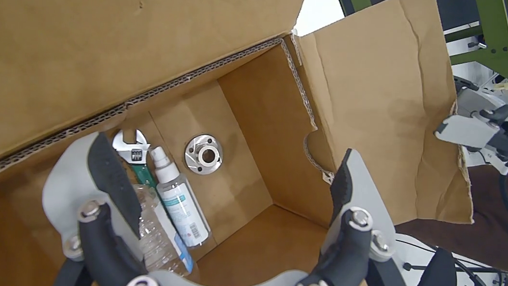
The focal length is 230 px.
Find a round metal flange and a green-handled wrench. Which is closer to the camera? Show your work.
Round metal flange: pixel (203, 155), depth ≈ 31.7 cm
Green-handled wrench: pixel (130, 152), depth ≈ 27.4 cm
Depths: 27.4 < 31.7
Answer: green-handled wrench
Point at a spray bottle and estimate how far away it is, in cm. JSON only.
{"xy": [176, 196], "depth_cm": 28.2}
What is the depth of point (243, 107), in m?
0.313
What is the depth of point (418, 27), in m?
0.200
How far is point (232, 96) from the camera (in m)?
0.322
